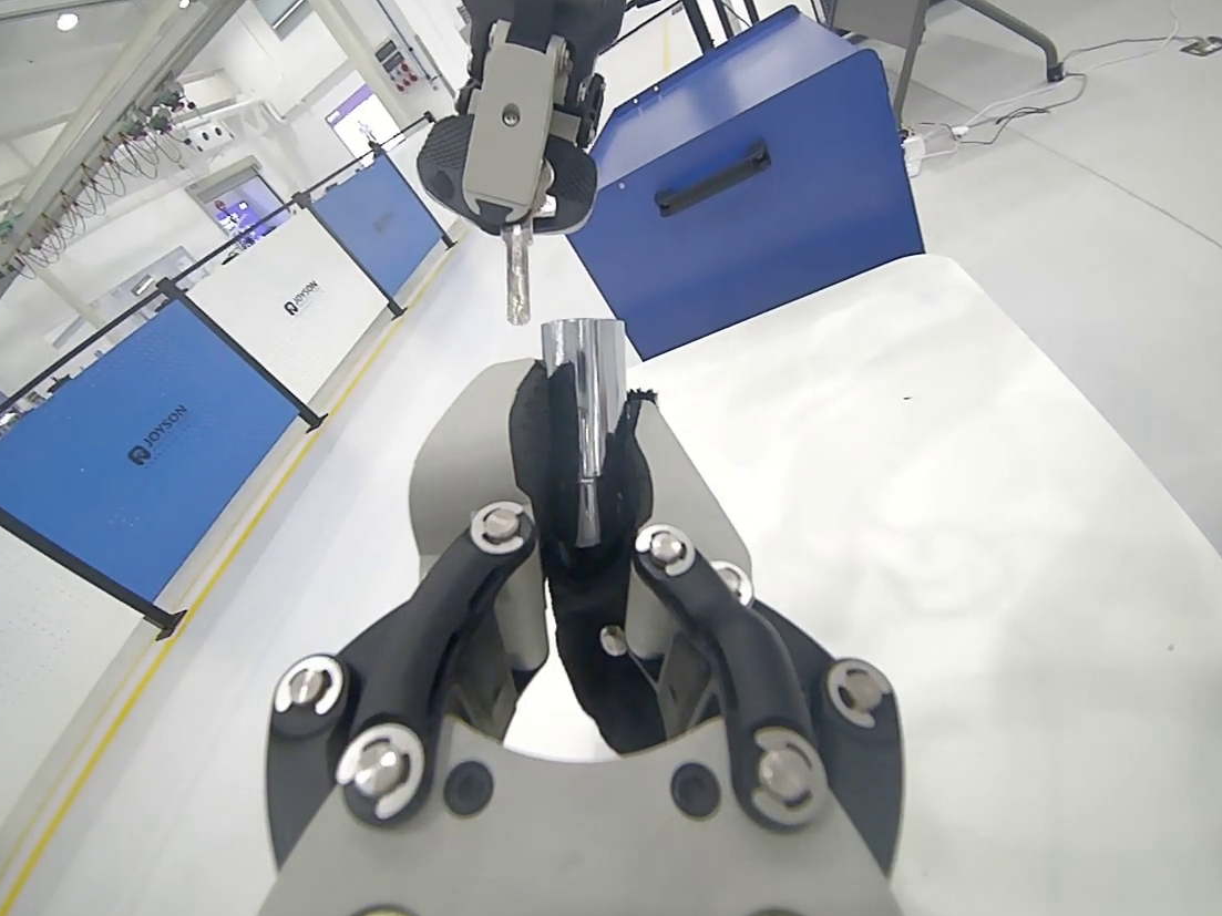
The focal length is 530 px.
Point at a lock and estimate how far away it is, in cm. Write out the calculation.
Pixel: (582, 368)
Edges: (582, 318), (593, 546)
Size in the image = √((593 - 582)² + (546 - 318)²) = 228 px
Physical size ≈ 5.0 cm
Depth = focal length · physical size / size in the image = 530 · 5.0 / 228 = 11.6 cm
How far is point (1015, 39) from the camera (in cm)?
227.7
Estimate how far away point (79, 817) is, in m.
1.68
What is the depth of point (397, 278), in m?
4.63
